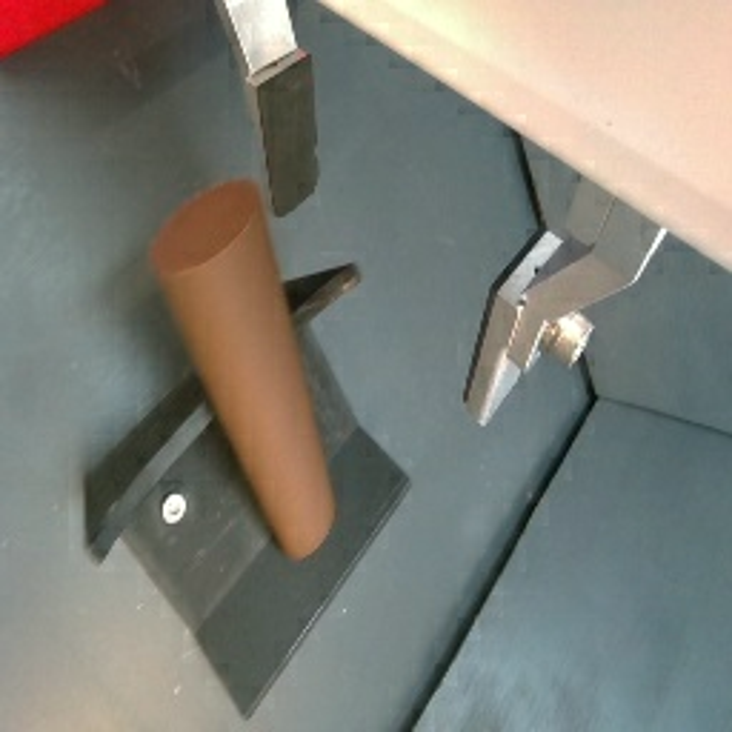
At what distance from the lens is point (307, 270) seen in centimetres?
25.2

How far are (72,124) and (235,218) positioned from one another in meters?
0.123

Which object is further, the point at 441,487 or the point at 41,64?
the point at 441,487

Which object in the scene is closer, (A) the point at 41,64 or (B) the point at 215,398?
(B) the point at 215,398

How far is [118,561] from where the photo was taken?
0.204m

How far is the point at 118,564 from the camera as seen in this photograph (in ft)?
0.670

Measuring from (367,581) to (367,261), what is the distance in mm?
150

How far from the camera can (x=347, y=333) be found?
0.267 meters

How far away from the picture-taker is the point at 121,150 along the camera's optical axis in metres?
0.201

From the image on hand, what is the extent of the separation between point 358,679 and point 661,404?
0.313 metres

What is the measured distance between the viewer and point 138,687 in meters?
0.210

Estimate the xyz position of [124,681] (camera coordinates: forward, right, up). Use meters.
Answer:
(0.207, -0.109, -0.111)

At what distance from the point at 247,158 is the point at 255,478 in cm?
12.7

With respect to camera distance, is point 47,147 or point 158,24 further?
point 158,24

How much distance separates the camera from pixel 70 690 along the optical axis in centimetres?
19.5

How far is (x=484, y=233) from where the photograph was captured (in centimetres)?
32.8

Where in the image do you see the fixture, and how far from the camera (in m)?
[244, 544], 0.230 m

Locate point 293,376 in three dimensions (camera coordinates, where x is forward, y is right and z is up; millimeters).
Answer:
(161, -23, -3)
